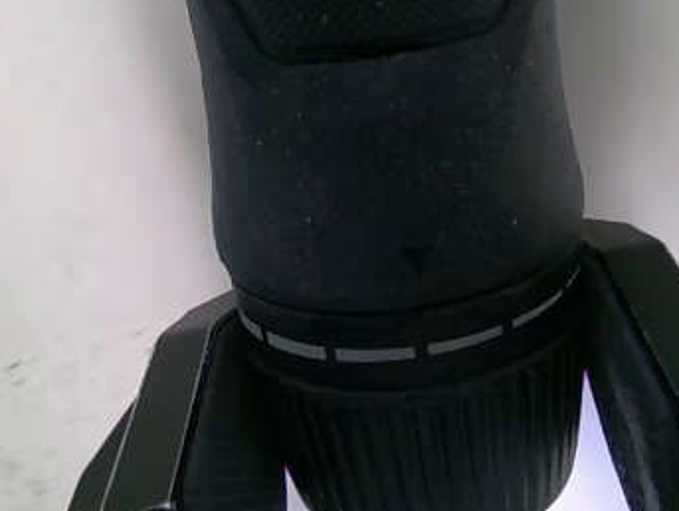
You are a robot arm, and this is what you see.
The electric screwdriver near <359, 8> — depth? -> 0.062m
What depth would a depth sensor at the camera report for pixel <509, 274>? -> 0.071m
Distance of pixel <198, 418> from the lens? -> 0.071m
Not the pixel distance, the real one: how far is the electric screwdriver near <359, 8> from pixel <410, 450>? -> 0.043m
